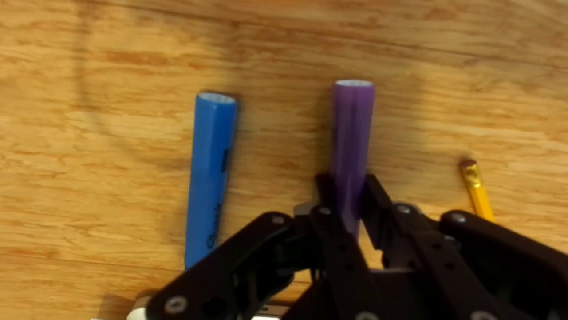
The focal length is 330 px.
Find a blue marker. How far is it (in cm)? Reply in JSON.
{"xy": [208, 178], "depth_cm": 15.2}
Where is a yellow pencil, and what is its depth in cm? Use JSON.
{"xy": [479, 191], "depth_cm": 16.9}
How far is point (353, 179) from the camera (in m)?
0.153
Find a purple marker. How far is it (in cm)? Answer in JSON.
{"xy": [353, 124], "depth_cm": 14.4}
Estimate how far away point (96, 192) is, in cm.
17.1
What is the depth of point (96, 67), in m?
0.148
